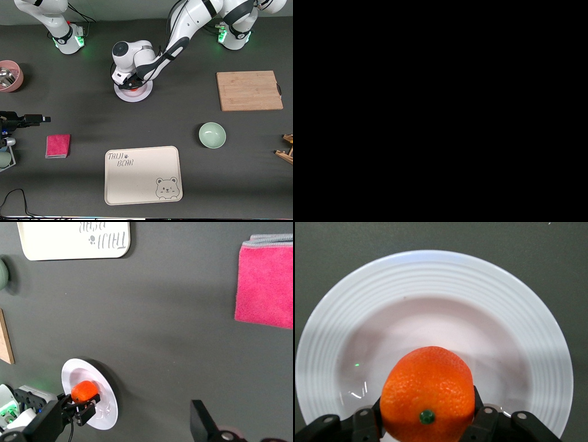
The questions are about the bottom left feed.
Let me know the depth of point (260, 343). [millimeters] approx. 355 millimeters
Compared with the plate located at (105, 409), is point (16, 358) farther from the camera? yes
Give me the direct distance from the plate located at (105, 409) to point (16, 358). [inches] approx. 20.3 inches
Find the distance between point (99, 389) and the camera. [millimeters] approx. 610 millimeters
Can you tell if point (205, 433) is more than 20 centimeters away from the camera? no
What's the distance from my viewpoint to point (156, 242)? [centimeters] approx. 39.5 centimeters
